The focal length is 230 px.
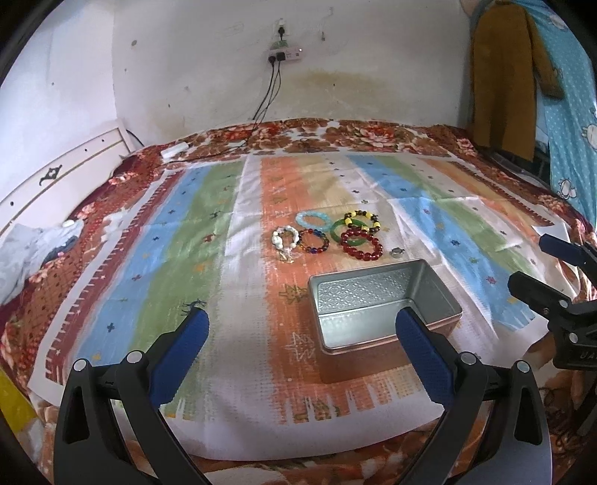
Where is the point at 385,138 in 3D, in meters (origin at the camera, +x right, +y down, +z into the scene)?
(0.393, -0.514, 0.959)

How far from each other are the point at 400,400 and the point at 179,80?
1.397 meters

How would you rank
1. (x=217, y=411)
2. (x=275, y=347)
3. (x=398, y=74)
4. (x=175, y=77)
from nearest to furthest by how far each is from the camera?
(x=217, y=411), (x=275, y=347), (x=175, y=77), (x=398, y=74)

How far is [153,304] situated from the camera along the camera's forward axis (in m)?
0.274

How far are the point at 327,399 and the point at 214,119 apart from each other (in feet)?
4.037

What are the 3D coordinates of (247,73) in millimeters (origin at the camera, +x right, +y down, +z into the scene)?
(-269, -842, 863)

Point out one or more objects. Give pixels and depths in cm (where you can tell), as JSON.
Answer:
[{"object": "bed", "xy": [373, 133], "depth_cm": 97.3}, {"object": "striped mat", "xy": [194, 238], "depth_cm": 40.4}, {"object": "brown garment", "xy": [503, 74]}]

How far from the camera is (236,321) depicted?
10.30 inches

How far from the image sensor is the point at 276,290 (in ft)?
1.004

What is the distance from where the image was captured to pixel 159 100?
33.87 inches

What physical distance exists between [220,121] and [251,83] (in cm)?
25.4

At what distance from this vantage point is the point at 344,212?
1.547 ft

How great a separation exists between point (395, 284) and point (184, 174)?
2.507 ft

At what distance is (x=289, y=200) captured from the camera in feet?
1.712

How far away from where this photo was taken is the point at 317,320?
19.1 cm

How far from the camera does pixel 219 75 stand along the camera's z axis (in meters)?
0.848

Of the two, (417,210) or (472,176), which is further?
(472,176)

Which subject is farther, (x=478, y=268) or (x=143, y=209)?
(x=143, y=209)
